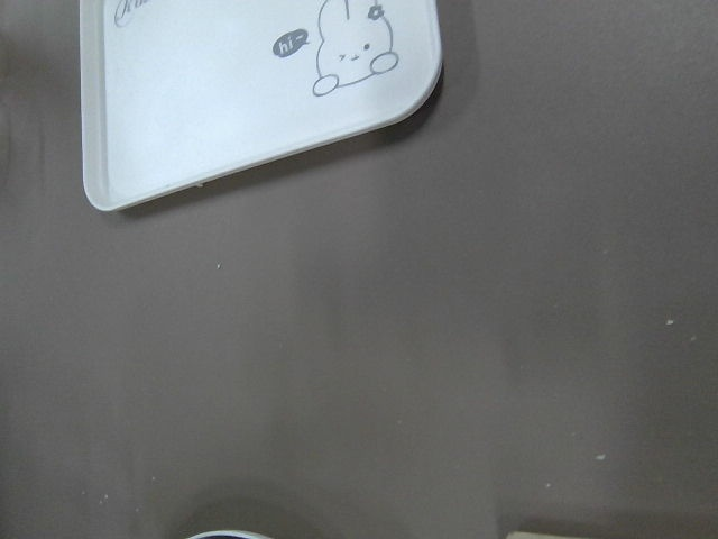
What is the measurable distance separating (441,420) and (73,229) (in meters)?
0.354

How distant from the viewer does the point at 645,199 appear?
9.46 inches

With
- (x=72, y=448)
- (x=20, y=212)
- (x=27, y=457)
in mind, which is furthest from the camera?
(x=20, y=212)

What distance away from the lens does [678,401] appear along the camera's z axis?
228 mm

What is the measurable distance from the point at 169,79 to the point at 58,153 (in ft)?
0.483

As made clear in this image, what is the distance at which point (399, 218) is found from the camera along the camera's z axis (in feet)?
0.982

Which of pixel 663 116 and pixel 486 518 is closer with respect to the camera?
pixel 663 116

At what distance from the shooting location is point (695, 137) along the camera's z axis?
232 mm

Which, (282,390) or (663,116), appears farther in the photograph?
(282,390)

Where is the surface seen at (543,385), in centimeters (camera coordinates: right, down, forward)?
(9.0, 5.8, 25.6)

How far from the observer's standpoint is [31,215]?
47.9 centimetres

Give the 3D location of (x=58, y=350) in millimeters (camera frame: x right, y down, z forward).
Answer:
(-258, 71, 443)

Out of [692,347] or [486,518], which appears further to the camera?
[486,518]

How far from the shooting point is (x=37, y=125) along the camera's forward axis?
48.6cm

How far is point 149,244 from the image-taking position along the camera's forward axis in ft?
1.308

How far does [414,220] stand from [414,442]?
123mm

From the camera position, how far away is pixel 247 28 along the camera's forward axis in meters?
0.365

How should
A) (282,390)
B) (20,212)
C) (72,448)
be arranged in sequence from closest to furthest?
(282,390), (72,448), (20,212)

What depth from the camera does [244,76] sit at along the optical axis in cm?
36.3

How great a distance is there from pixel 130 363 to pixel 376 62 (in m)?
0.285

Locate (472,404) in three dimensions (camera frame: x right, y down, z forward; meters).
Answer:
(0.059, 0.072, 0.271)

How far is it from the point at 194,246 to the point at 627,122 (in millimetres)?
284

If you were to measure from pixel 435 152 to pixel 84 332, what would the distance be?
0.325 metres
